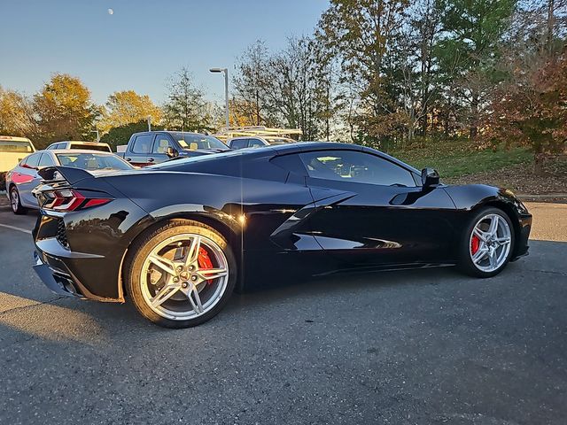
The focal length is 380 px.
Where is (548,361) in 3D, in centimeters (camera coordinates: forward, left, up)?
(214, -149, -84)

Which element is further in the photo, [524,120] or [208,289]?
[524,120]

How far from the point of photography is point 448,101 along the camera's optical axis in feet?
75.5

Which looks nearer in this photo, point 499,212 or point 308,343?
point 308,343

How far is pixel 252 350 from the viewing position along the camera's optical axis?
2326mm

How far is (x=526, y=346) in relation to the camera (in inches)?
90.7

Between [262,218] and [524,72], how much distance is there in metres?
9.64

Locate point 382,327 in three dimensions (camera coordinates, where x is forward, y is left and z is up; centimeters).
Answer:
(259, -67, -78)

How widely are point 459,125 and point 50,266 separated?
76.8ft

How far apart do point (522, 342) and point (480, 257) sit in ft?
4.30

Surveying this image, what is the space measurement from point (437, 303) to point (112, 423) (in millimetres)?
2339

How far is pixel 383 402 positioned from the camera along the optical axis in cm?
182

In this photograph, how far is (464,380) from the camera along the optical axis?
1.99 m

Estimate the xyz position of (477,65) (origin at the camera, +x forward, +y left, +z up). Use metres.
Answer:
(19.67, -10.01, 7.60)

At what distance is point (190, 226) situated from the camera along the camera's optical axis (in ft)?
8.67

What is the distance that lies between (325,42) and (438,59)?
6.88 m

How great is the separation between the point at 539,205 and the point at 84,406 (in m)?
8.55

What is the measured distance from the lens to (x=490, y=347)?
230 centimetres

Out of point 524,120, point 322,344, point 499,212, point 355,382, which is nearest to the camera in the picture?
point 355,382

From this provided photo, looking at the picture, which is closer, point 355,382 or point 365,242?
point 355,382

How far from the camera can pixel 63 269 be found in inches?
100

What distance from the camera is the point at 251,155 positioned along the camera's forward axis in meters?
3.00

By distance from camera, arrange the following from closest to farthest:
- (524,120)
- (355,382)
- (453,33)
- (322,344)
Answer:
(355,382) → (322,344) → (524,120) → (453,33)
